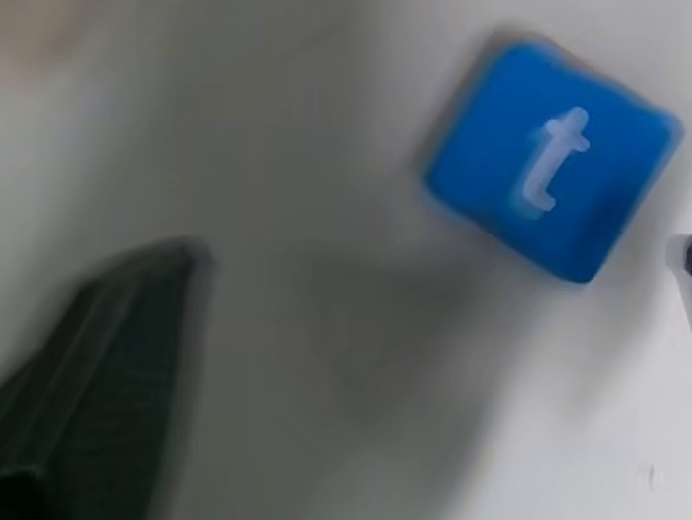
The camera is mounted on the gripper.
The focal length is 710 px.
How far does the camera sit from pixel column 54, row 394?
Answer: 6.4 cm
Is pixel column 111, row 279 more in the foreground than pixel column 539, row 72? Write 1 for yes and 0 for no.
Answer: 1
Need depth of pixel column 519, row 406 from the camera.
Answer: 13.1 cm
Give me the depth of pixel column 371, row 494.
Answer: 13.3 cm
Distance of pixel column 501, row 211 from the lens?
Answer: 12.0 cm
